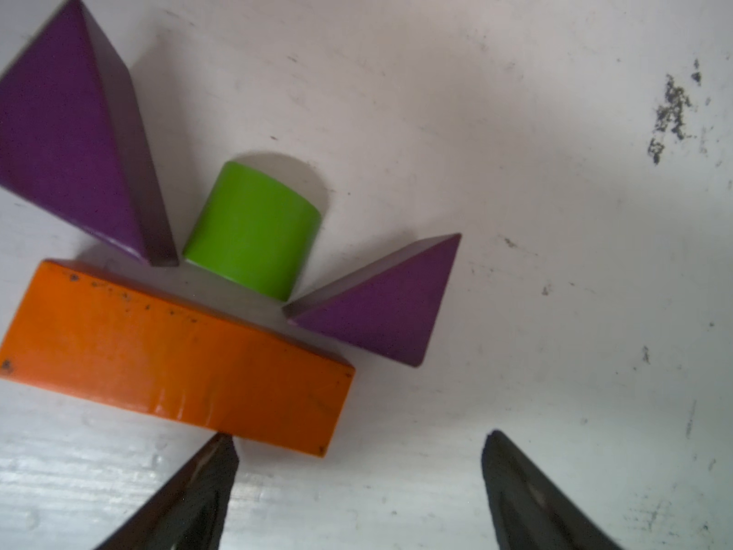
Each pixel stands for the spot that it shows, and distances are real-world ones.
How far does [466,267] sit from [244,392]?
3.76 inches

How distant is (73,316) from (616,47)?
0.25 meters

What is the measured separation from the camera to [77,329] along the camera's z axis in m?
0.08

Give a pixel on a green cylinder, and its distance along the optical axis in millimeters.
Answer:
(251, 228), 88 millimeters

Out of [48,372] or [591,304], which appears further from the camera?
[591,304]

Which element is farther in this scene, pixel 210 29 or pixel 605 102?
pixel 605 102

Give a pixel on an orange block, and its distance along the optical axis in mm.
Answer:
(175, 357), 84 mm

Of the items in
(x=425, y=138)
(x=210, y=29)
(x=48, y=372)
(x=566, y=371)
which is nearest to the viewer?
(x=48, y=372)

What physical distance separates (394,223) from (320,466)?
89mm

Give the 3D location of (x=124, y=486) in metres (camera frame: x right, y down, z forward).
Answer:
(-0.074, 0.061, 0.093)

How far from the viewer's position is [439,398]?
0.13m

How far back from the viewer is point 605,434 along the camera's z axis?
0.528ft

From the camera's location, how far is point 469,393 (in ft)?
0.44

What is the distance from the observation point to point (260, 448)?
0.11 m

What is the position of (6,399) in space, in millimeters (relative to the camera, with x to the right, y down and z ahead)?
(-101, 32, 84)

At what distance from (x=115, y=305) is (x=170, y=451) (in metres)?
0.05

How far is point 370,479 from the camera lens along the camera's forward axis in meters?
0.12

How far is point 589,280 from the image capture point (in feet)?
0.51

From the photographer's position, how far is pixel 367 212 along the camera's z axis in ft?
0.39
